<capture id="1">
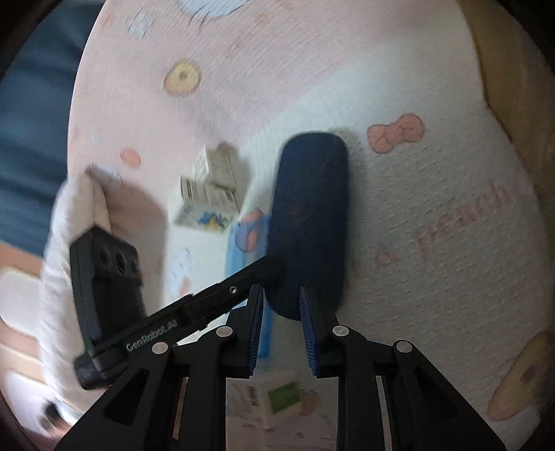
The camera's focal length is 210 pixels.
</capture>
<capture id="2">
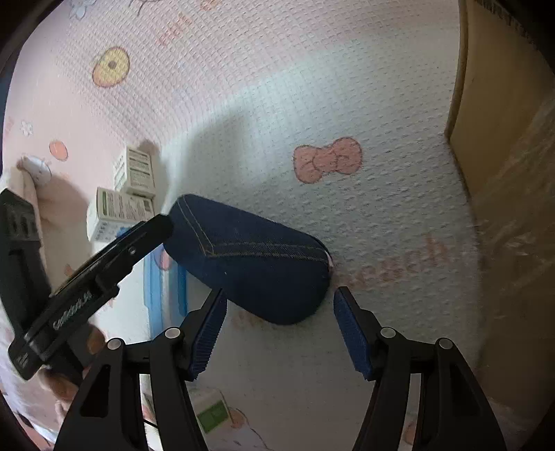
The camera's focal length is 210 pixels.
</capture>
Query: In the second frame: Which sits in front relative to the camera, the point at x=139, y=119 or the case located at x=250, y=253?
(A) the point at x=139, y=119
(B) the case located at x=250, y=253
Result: B
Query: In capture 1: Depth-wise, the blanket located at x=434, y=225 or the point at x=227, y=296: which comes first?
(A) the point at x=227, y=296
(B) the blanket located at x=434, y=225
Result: B
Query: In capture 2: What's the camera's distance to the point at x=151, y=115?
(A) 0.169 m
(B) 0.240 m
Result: B
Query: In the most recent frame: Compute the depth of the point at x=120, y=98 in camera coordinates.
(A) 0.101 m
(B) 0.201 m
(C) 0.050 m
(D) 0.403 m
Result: B
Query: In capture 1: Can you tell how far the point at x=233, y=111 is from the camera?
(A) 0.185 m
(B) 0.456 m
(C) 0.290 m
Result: C
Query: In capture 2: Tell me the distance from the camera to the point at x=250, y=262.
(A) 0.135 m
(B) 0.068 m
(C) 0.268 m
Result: A
